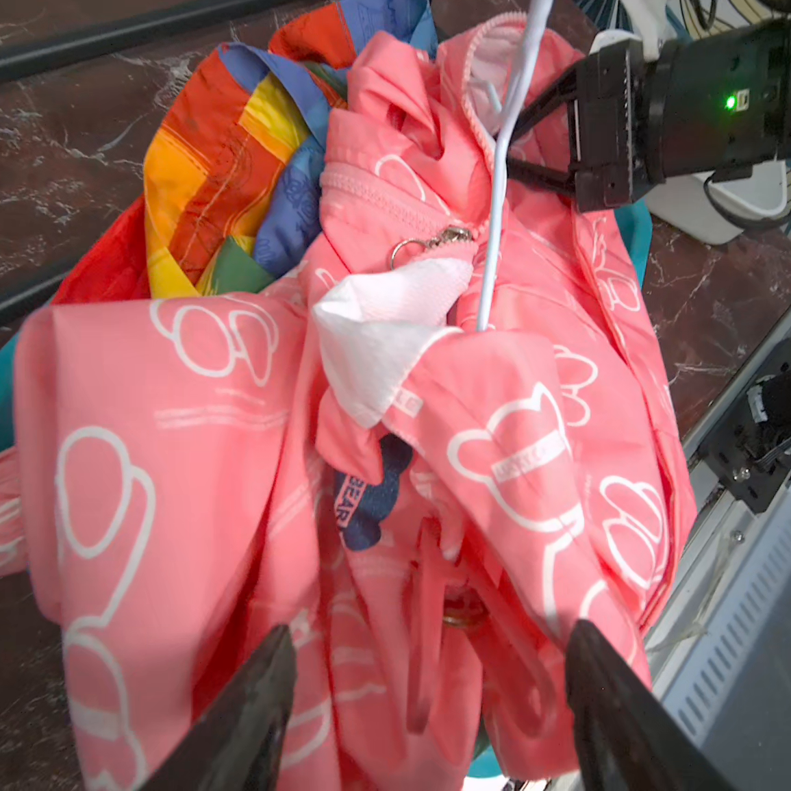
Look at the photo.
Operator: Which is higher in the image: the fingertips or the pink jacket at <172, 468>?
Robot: In the image, the pink jacket at <172, 468> appears higher than the fingertips.
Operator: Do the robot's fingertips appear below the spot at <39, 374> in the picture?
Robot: Yes.
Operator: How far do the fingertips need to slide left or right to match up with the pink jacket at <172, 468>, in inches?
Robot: The left/right gap between the gripper fingers and the pink jacket at <172, 468> measures 2.5 inches left.
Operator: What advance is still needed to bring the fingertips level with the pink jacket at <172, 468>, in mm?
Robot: The fingertips would draw level with the pink jacket at <172, 468> after a forward move of 28 millimetres.
